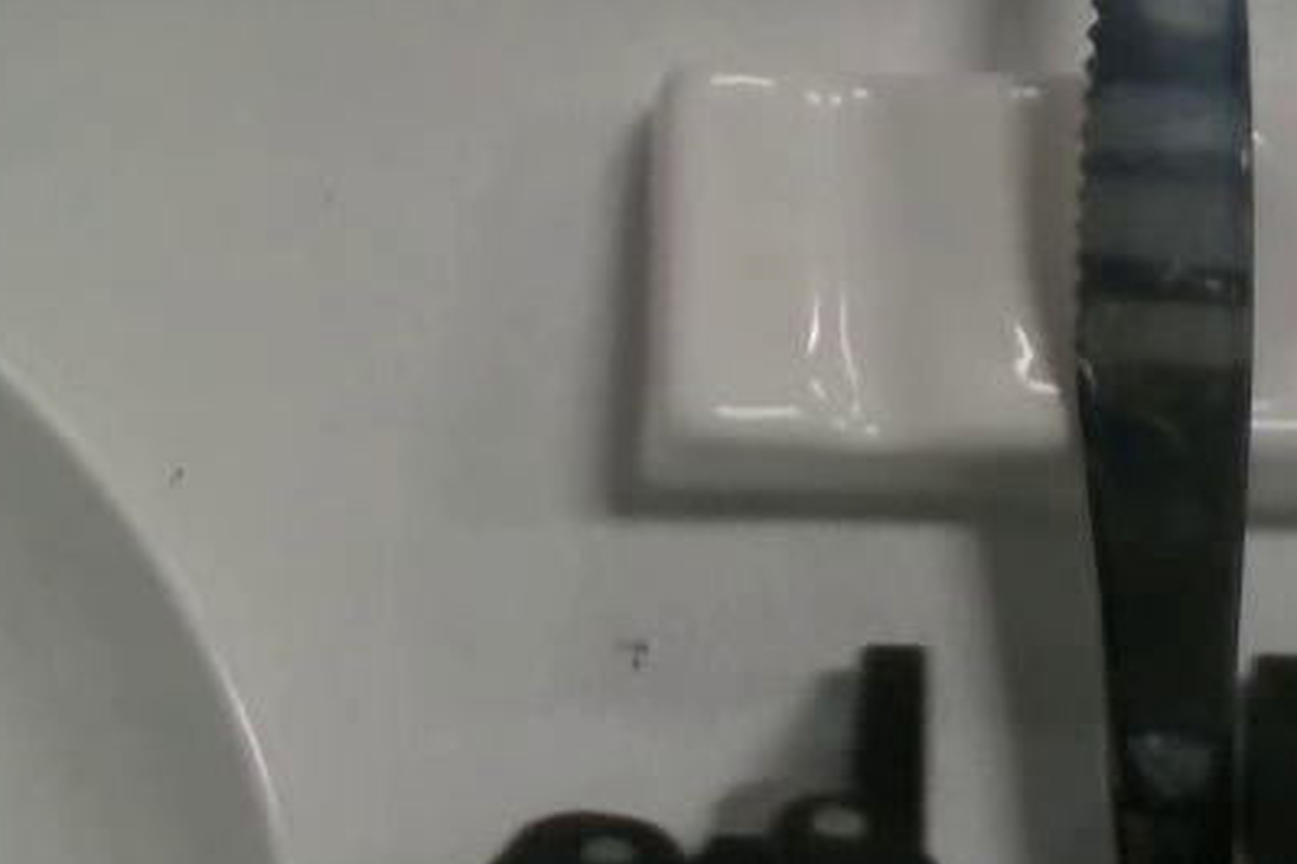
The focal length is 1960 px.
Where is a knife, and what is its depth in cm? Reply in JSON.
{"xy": [1168, 435], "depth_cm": 19.6}
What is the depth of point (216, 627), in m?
0.208
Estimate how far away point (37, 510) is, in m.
0.191
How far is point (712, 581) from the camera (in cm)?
21.3
